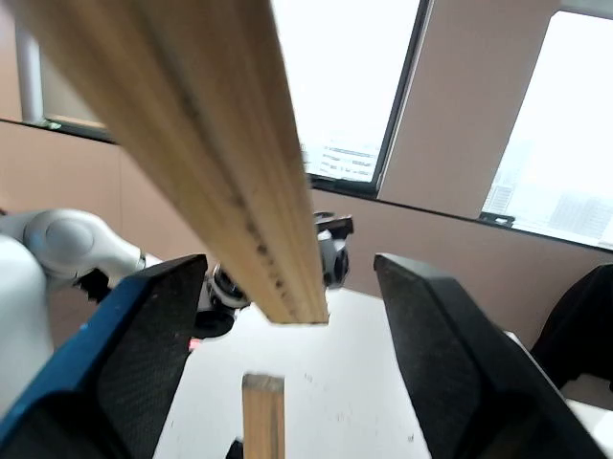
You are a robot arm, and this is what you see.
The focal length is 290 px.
How far from pixel (412, 390) is pixel (118, 404)? (in m)
Answer: 0.070
How far from pixel (98, 234) is pixel (37, 249)? (in m)
Answer: 0.056
How far from pixel (109, 373) is pixel (95, 32)? (in m)
Answer: 0.065
Tell me the distance from the viewpoint to pixel (98, 234). (in m)
Answer: 0.334
